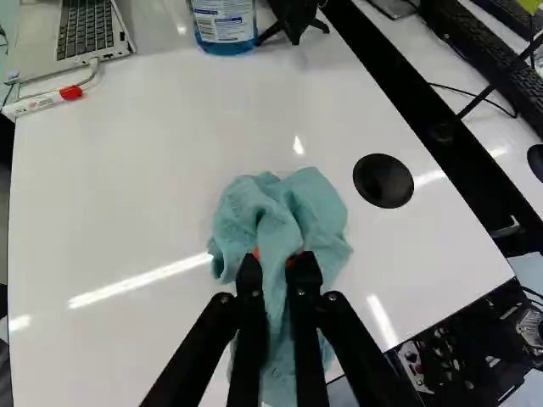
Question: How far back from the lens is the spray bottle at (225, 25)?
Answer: 0.325 metres

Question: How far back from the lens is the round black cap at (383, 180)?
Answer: 0.294 metres

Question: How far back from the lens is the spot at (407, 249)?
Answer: 0.260 metres

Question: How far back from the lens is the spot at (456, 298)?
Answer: 0.242 metres

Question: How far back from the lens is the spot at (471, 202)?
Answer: 0.351 metres

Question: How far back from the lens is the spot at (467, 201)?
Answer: 0.357 metres

